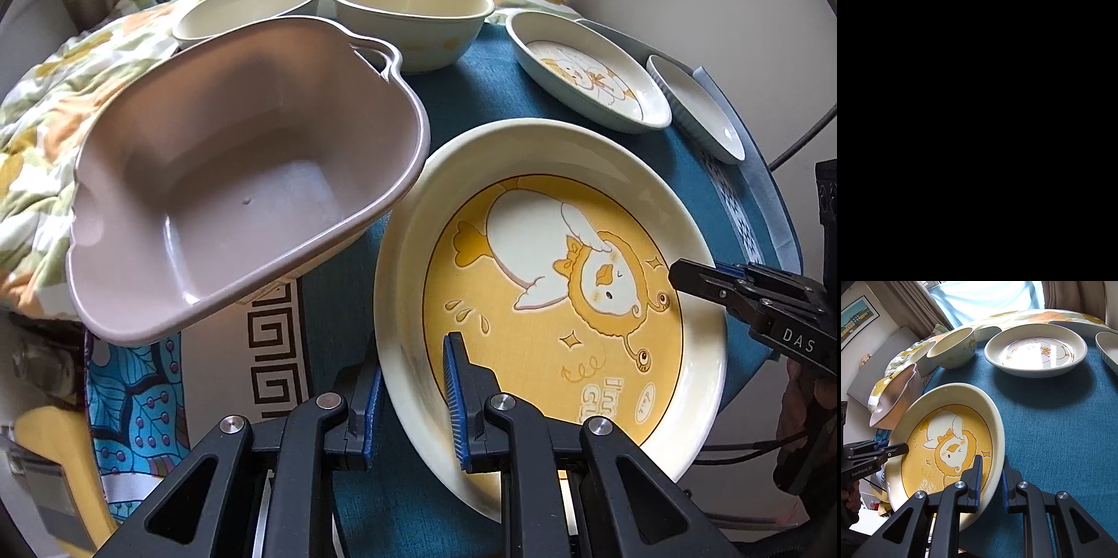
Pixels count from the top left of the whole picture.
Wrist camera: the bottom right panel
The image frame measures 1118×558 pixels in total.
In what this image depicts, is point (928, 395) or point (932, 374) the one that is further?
point (932, 374)

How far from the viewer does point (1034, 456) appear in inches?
4.68

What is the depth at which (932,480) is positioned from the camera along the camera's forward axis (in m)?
0.152

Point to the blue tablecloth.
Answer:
(1064, 430)

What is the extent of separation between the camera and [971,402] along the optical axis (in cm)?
17.1

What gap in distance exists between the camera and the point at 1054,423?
12.7cm

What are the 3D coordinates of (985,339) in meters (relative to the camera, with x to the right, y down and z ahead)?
(0.011, -0.201, 0.283)

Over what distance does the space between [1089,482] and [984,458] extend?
4.53 inches

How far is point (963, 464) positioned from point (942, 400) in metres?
0.105

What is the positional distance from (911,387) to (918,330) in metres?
1.695

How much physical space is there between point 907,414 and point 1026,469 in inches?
7.94

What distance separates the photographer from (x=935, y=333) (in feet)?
4.269

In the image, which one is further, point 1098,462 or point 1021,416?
point 1021,416

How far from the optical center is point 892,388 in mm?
290

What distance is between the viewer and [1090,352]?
0.149m

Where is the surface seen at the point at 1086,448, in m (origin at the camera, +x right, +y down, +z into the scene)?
(0.108, 0.028, 0.097)

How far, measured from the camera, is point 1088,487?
0.078 metres

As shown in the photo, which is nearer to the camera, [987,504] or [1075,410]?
[987,504]
